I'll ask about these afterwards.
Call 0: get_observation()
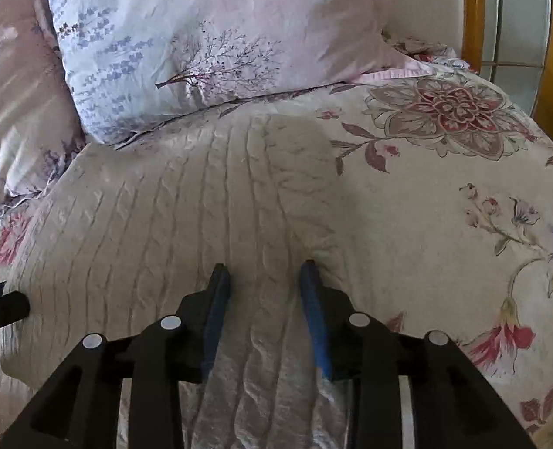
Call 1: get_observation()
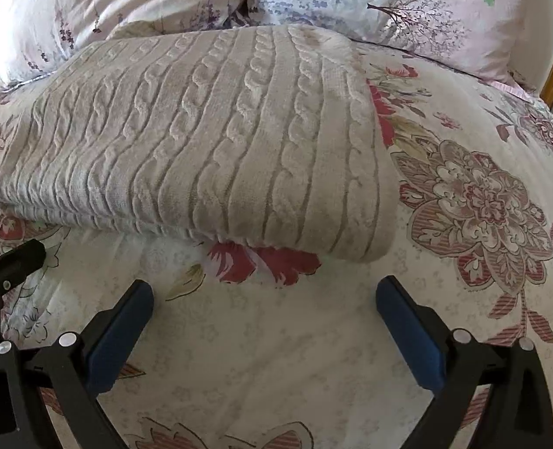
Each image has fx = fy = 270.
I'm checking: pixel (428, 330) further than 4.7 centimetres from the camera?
Yep
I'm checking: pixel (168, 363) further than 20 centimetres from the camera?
Nope
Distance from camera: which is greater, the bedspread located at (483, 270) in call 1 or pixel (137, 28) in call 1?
Pixel (137, 28) in call 1.
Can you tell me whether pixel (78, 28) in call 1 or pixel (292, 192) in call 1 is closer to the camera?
That's pixel (292, 192) in call 1.
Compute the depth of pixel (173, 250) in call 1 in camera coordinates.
It's 11.9 centimetres away.
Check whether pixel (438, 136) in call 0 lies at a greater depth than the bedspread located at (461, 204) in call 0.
Yep
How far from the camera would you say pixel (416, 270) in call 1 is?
11.5 centimetres.
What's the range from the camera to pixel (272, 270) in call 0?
The depth is 14.1 centimetres.
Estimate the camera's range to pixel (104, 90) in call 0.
23.7 centimetres or so.
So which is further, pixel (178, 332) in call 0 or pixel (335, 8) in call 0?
My answer is pixel (335, 8) in call 0.
